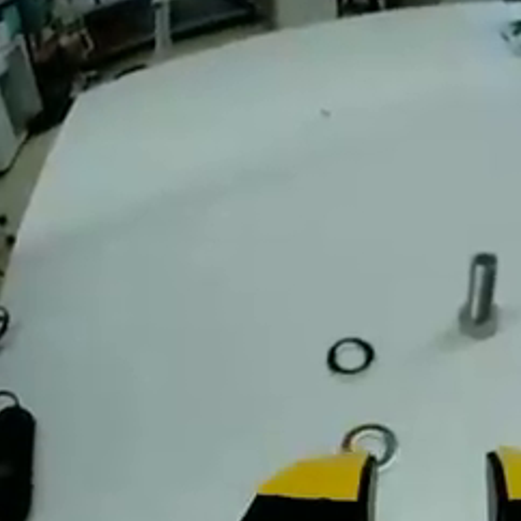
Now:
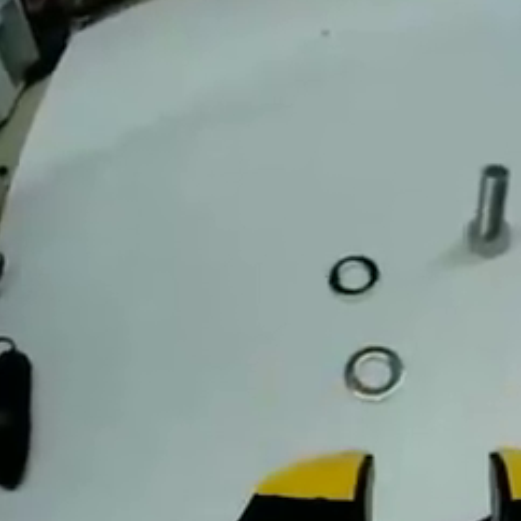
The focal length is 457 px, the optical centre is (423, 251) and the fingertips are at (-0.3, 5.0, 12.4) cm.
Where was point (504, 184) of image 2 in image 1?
[493, 271]
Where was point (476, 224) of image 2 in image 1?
[467, 309]
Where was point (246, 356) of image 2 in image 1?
[247, 428]
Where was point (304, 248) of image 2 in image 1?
[302, 328]
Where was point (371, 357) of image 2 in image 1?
[367, 434]
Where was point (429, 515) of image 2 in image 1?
out of view
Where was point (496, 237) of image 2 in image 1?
[486, 321]
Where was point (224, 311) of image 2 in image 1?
[225, 384]
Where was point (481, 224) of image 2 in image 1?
[471, 309]
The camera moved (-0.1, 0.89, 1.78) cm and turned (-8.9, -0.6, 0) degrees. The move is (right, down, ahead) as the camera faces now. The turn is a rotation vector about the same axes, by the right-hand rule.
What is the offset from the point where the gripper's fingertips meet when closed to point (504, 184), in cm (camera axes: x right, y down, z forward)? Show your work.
Match in image 1: (493, 271)
Lens distortion: too large to triangulate
Depth ≈ 28.5 cm
Right of the camera ≈ 5.2 cm
Down from the camera ≈ -4.3 cm
From the fingertips = (right, down, depth) − fingertips = (5.2, -4.3, 28.5) − (-0.3, 5.0, 12.4) = (5.5, -9.3, 16.1) cm
Between the fingers? no
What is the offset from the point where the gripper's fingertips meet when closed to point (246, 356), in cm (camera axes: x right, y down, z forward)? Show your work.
Match in image 1: (247, 428)
Lens distortion: too large to triangulate
Depth ≈ 27.8 cm
Right of the camera ≈ -11.6 cm
Down from the camera ≈ 6.9 cm
From the fingertips = (right, down, depth) − fingertips = (-11.6, 6.9, 27.8) − (-0.3, 5.0, 12.4) = (-11.3, 1.9, 15.4) cm
Between the fingers? no
